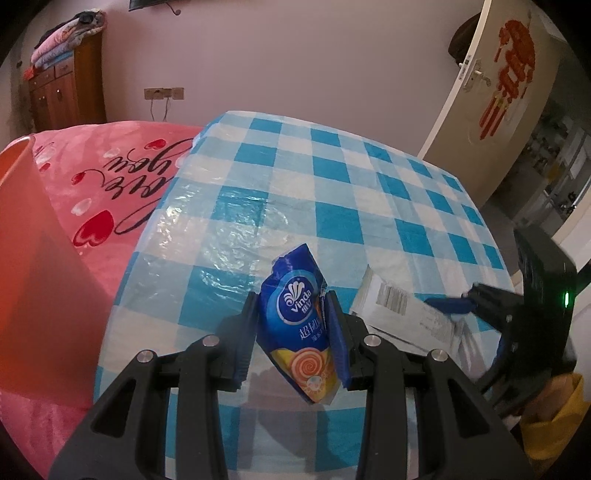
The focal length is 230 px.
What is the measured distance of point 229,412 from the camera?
12.2 centimetres

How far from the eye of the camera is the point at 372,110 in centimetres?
120.1

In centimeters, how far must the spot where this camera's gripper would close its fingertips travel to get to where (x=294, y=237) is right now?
10.8

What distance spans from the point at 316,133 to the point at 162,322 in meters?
0.395

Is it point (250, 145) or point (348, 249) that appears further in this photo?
point (250, 145)

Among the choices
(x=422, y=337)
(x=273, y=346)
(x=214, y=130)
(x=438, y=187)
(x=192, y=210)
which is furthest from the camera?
(x=438, y=187)

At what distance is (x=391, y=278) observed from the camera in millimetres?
226

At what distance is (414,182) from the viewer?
0.378m

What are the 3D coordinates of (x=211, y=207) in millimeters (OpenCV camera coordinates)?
(-87, -36, 232)

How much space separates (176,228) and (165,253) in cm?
3.1

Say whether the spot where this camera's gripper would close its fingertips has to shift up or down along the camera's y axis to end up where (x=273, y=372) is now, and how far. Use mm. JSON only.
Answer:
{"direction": "down", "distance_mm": 63}

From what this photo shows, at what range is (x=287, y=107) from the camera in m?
1.257

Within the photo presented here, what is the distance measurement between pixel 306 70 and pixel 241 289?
4.463 feet

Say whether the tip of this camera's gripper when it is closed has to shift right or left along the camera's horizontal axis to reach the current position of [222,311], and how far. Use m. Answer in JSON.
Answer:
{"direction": "left", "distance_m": 0.055}

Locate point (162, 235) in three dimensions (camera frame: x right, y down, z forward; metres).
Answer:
(-0.127, -0.006, 0.196)

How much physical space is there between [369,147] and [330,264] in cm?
31.7

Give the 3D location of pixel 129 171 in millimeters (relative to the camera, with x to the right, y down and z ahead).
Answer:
(-357, -152, 386)

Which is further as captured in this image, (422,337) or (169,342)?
(422,337)

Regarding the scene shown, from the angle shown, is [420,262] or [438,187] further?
[438,187]

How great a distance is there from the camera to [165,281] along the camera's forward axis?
0.171m

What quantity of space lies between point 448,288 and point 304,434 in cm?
23.6

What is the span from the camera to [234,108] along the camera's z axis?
1274 millimetres

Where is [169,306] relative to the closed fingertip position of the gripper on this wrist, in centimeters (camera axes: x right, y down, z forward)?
(-9.9, 1.8, 2.9)

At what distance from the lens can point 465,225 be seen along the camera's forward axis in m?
0.339

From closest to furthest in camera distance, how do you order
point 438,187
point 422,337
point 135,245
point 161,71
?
point 422,337 → point 135,245 → point 438,187 → point 161,71

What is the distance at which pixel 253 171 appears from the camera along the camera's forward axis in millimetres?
284

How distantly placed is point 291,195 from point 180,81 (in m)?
1.500
